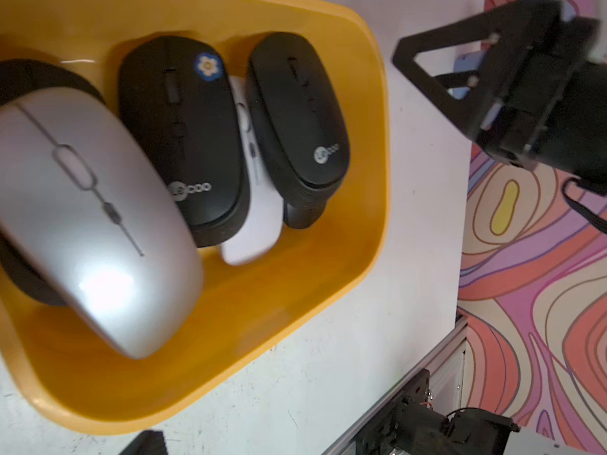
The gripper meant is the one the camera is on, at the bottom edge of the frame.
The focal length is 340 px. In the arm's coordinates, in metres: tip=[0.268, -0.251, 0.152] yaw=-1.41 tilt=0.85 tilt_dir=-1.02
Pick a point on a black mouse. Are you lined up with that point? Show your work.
Black mouse: pixel (178, 112)
Spot straight below the gripper: (150, 354)
Error right in the picture ≈ 0.028 m
Error up in the picture ≈ 0.101 m
Picture right, in the arm's axes = (cos(yaw), sin(yaw)) = (cos(-1.41), sin(-1.41)) = (0.160, -0.987)
Picture up, in the arm's axes = (-sin(yaw), cos(yaw)) = (0.987, 0.160)
Move = error right * picture right + error up * picture up = 0.028 * (0.160, -0.987) + 0.101 * (0.987, 0.160) = (0.104, -0.011) m
New position = tip + move = (0.268, -0.251) + (0.104, -0.011) = (0.372, -0.262) m
Length of the move = sqrt(0.104^2 + (-0.011)^2) = 0.105 m
Lined up (within 0.02 m)? 0.105 >= 0.02, so no
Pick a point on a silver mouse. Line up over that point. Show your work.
Silver mouse: pixel (69, 188)
Spot straight below the gripper: (150, 354)
Error right in the picture ≈ -0.025 m
Error up in the picture ≈ 0.068 m
Picture right, in the arm's axes = (cos(yaw), sin(yaw)) = (cos(-1.41), sin(-1.41)) = (0.160, -0.987)
Picture up, in the arm's axes = (-sin(yaw), cos(yaw)) = (0.987, 0.160)
Move = error right * picture right + error up * picture up = -0.025 * (0.160, -0.987) + 0.068 * (0.987, 0.160) = (0.063, 0.036) m
New position = tip + move = (0.268, -0.251) + (0.063, 0.036) = (0.331, -0.215) m
Length of the move = sqrt(0.063^2 + 0.036^2) = 0.073 m
Lined up before moving (within 0.02 m)? 0.073 >= 0.02, so no
